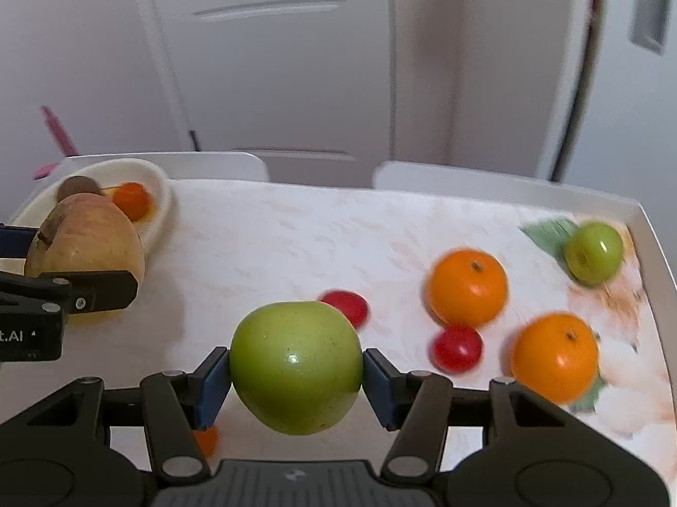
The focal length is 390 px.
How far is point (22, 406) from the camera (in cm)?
24.1
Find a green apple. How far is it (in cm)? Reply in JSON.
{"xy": [295, 353], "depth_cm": 12.0}
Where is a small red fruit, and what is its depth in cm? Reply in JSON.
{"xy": [458, 346], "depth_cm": 21.7}
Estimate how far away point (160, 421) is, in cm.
7.2
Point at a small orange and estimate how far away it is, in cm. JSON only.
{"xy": [467, 288], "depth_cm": 22.7}
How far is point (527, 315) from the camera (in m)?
0.248
